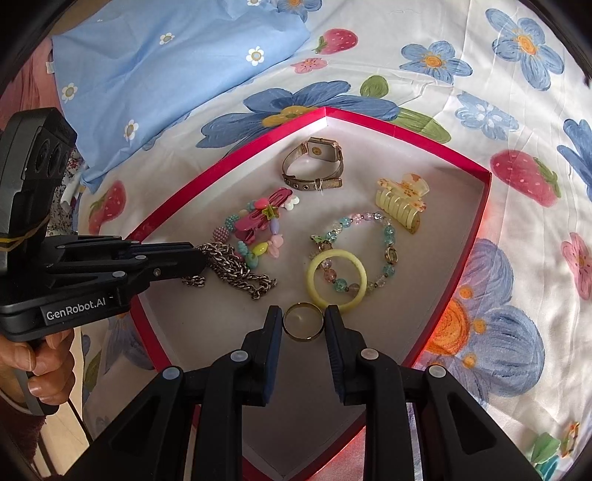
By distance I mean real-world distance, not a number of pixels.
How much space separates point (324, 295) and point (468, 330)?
9.6cm

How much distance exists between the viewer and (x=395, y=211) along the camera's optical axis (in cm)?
15.4

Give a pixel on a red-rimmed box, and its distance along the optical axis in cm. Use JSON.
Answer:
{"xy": [461, 223], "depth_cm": 14.8}

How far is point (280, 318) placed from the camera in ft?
0.362

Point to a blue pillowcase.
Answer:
(166, 70)

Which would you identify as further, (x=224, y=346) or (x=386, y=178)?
(x=386, y=178)

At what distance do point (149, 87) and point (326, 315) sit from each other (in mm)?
547

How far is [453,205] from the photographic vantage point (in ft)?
0.523

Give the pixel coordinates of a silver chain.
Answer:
(236, 272)

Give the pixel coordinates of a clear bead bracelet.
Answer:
(370,251)

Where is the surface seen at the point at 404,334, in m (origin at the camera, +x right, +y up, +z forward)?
(0.059, -0.046, 0.113)

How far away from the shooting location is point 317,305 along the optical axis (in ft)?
0.434

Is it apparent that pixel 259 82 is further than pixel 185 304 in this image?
Yes

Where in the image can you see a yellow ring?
(337, 277)

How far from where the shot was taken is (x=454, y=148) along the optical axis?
214 millimetres

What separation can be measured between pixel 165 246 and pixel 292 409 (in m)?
0.132

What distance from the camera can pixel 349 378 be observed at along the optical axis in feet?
0.230

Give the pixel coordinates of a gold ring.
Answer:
(302, 321)

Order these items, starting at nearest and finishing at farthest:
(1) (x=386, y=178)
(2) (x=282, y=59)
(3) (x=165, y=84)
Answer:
(1) (x=386, y=178) < (3) (x=165, y=84) < (2) (x=282, y=59)

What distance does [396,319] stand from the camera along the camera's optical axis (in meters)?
0.120

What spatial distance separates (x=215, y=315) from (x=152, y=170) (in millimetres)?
285

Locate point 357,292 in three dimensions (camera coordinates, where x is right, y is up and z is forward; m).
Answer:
(0.034, -0.023, 0.131)

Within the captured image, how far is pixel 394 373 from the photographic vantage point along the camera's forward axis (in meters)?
0.065
